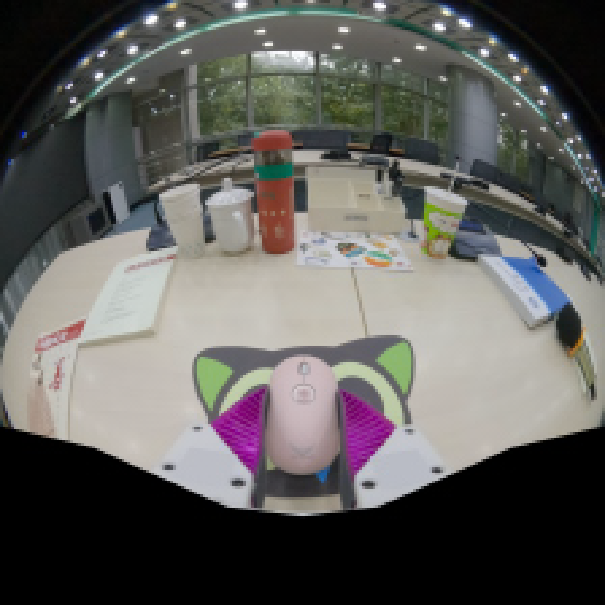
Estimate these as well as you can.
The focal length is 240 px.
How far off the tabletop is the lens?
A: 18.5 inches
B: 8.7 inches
B
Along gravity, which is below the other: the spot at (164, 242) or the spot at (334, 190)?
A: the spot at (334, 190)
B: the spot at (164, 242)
B
